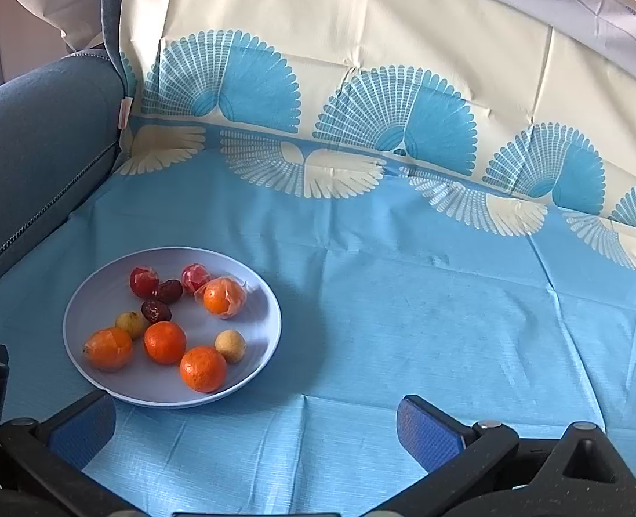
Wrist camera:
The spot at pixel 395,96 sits 26 in from the camera.
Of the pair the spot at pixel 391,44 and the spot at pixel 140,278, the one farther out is the spot at pixel 391,44.
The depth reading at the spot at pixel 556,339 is 18 in.
